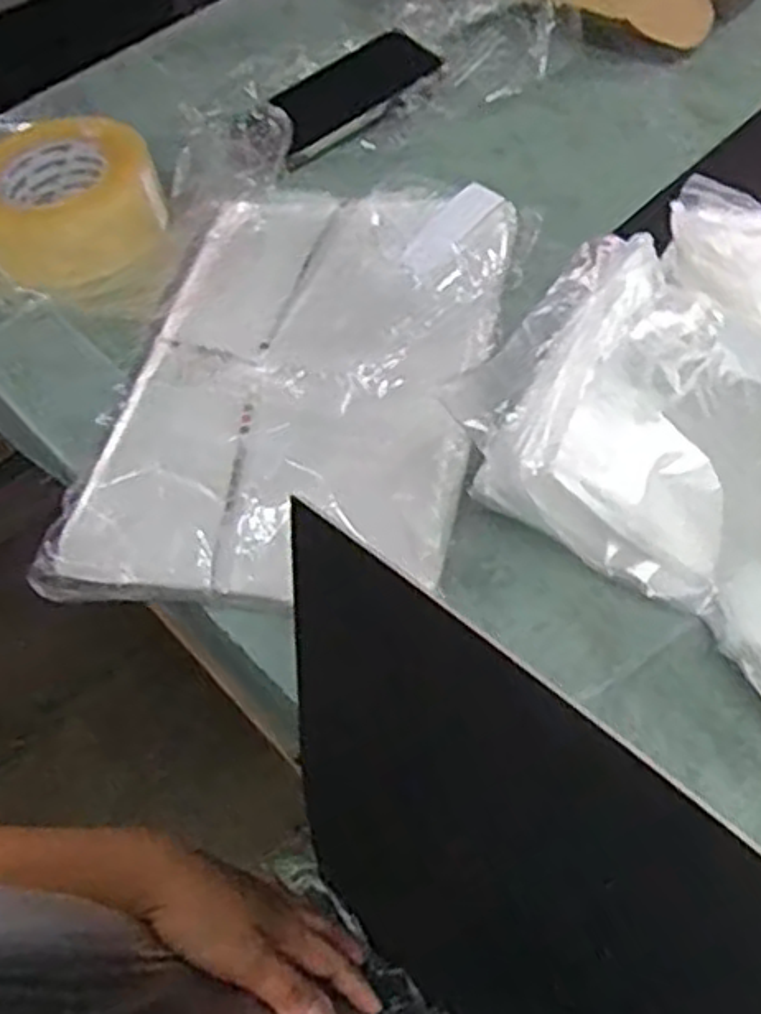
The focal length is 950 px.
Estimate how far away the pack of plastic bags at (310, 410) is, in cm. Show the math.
Edges: (35, 590), (515, 212)
Physical span: about 38.4 cm
Apparent span = sqrt((515 - 35)^2 + (590 - 212)^2) = 611 px
Depth = focal length * physical span / apparent span = 950 * 38.4 / 611 = 59.7 cm
